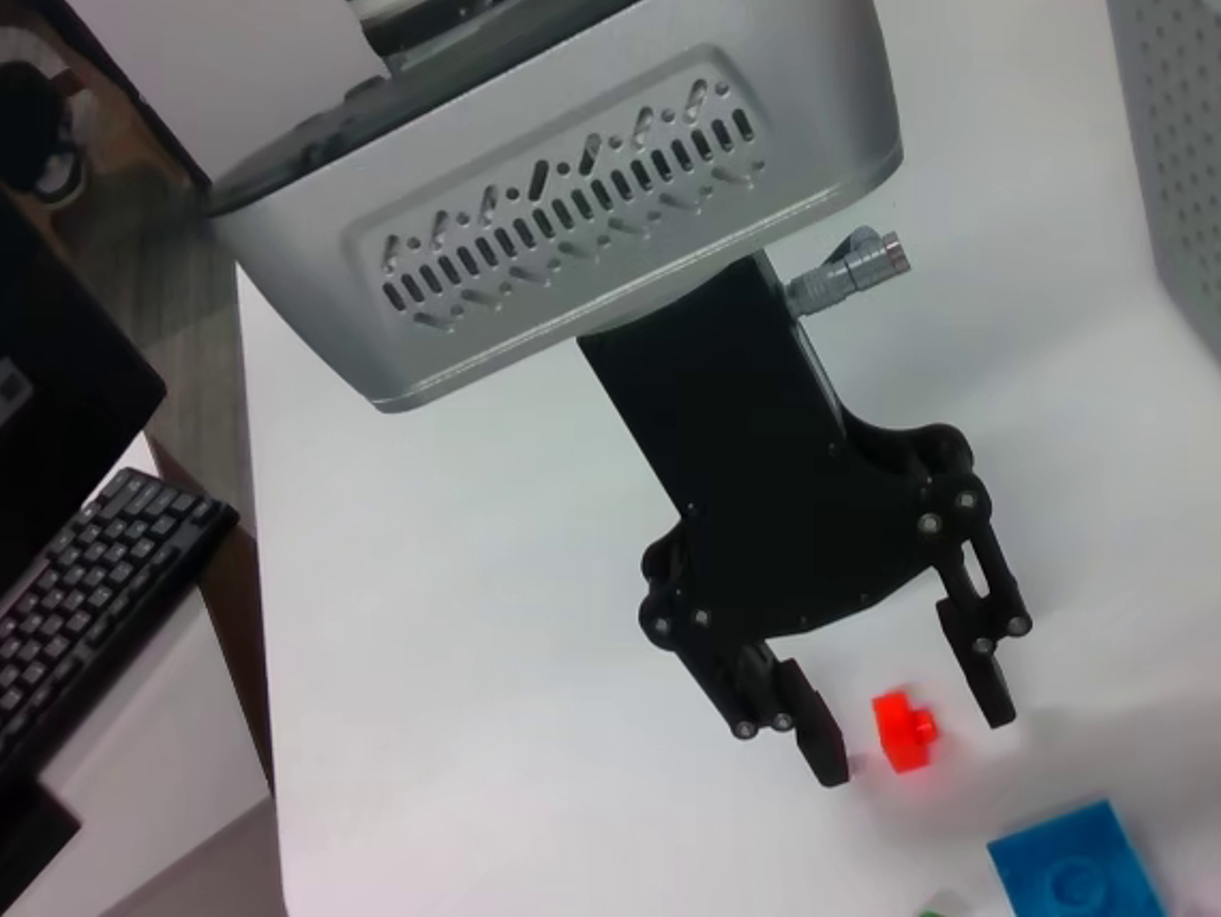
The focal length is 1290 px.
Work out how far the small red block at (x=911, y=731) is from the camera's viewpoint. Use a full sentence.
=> From where the picture was taken, the small red block at (x=911, y=731) is about 34cm away.
